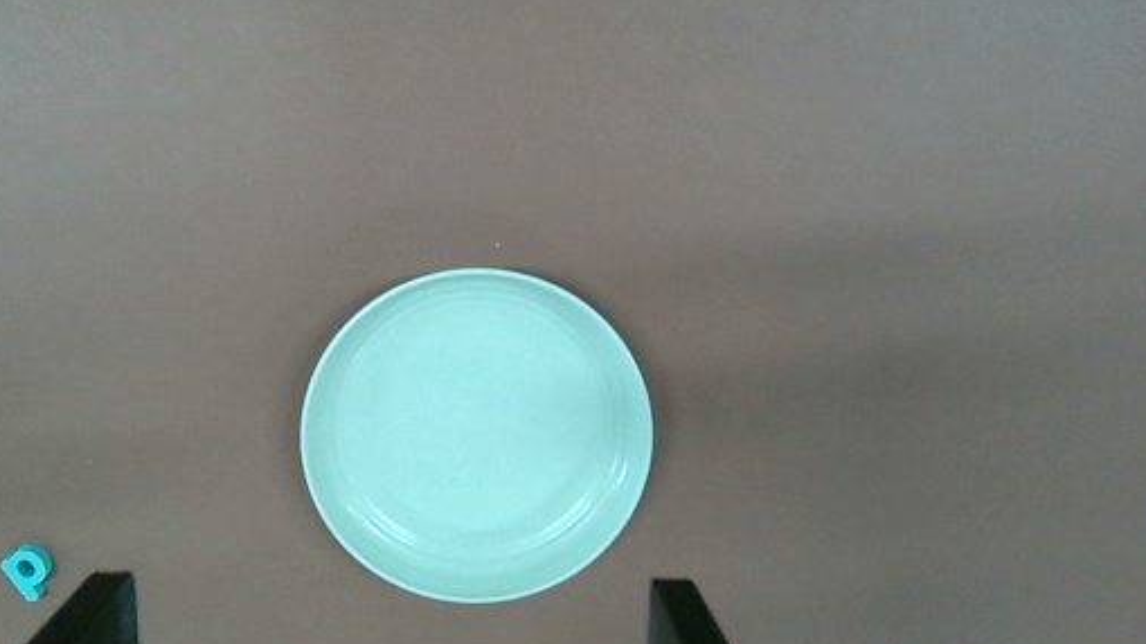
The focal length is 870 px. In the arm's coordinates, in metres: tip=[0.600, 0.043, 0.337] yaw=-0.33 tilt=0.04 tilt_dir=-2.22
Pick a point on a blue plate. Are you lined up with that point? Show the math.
Blue plate: at (480, 410)
Going straight down, the gripper lands at: (440, 296)
Error right in the image ≈ 0.022 m
Error up in the image ≈ -0.070 m
Image right, in the arm's axes = (cos(yaw), sin(yaw)) = (cos(-0.33), sin(-0.33)) = (0.946, -0.324)
Image up, in the arm's axes = (-sin(yaw), cos(yaw)) = (0.324, 0.946)
Move = error right × image right + error up × image up = 0.022 × (0.946, -0.324) + (-0.070) × (0.324, 0.946) = (-0.002, -0.073) m
Goal = tip + move = (0.600, 0.043) + (-0.002, -0.073) = (0.598, -0.030) m
Length of the move = √((-0.002)² + (-0.073)²) = 0.073 m
Lined up (within 0.02 m)? 0.073 ≥ 0.02, so no
